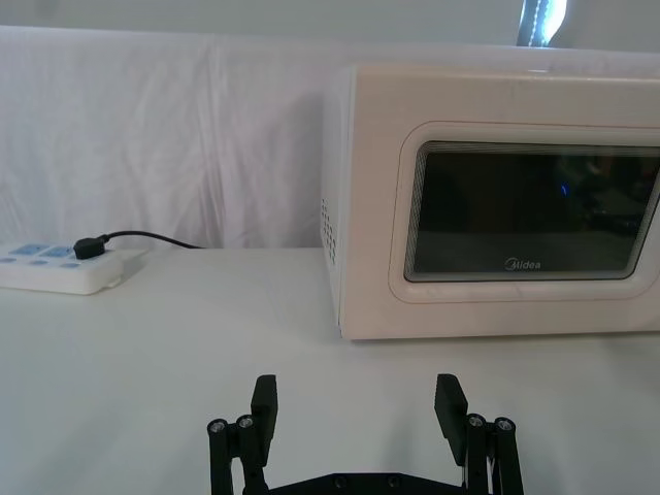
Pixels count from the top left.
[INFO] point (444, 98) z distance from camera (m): 0.30
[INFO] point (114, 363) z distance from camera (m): 0.36
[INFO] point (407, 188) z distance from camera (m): 0.33
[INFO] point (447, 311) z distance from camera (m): 0.38
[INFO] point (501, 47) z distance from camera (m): 0.64
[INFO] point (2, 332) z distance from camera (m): 0.40
